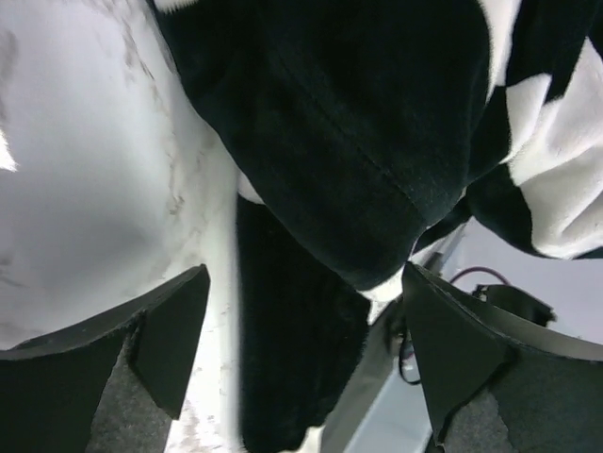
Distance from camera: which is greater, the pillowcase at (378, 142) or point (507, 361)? the pillowcase at (378, 142)
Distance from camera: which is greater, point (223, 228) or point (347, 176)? point (223, 228)
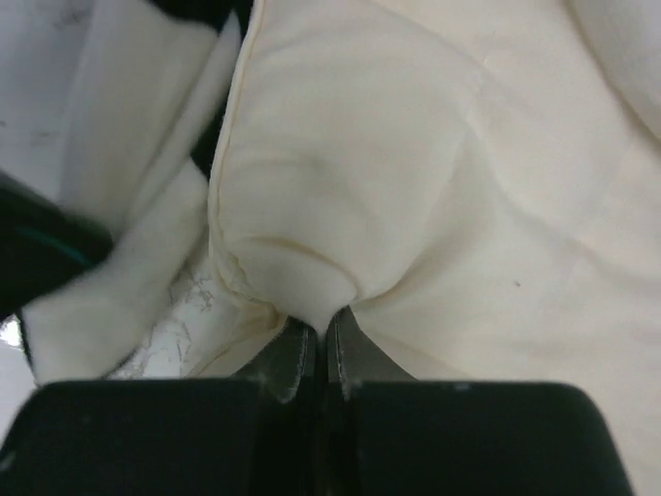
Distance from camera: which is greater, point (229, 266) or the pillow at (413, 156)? the pillow at (413, 156)
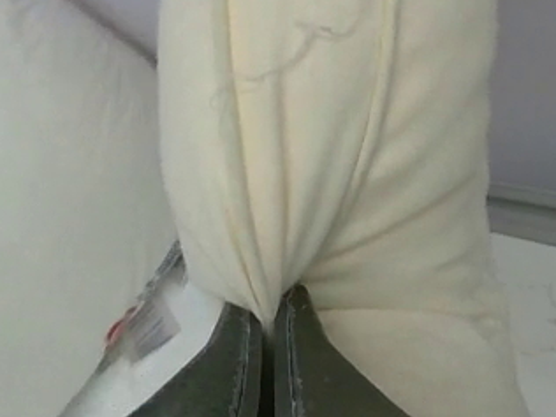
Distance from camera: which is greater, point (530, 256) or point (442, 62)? point (530, 256)
